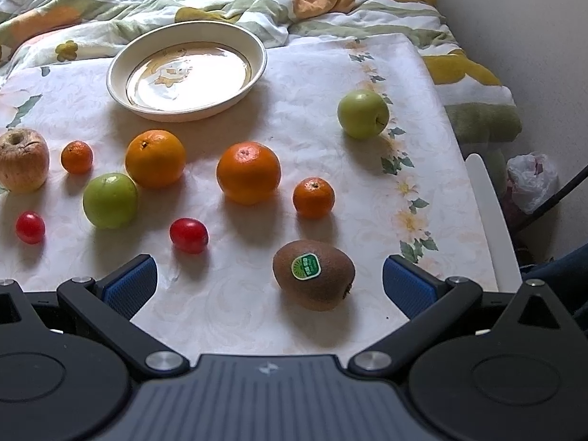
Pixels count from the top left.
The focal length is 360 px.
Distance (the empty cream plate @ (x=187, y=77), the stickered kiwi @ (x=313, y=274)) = 12 inches.
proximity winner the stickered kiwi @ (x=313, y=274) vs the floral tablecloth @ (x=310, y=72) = The stickered kiwi.
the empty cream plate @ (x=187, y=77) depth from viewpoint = 17 inches.
